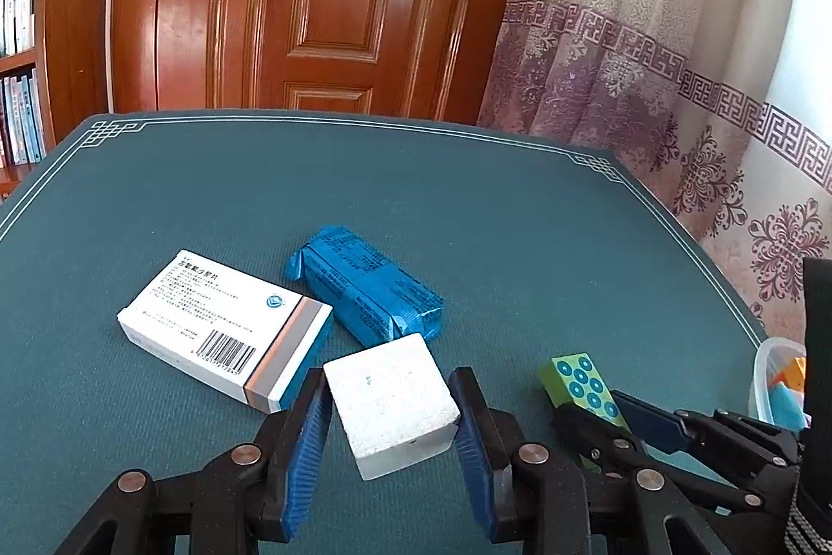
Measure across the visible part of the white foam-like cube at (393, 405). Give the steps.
Real span ~ 3.0 cm
Edges: (342, 424), (447, 386)
Span in the image = sqrt((447 - 342)**2 + (424 - 386)**2) = 112 px
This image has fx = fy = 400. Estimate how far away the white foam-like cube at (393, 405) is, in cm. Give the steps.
Distance from the camera = focal length * real span / span in the image = 400 * 3.0 / 112 = 10.7 cm
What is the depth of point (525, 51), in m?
0.525
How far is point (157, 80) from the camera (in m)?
0.668
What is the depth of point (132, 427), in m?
0.149
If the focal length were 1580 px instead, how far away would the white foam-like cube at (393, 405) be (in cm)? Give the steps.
Distance from the camera = focal length * real span / span in the image = 1580 * 3.0 / 112 = 42.3 cm
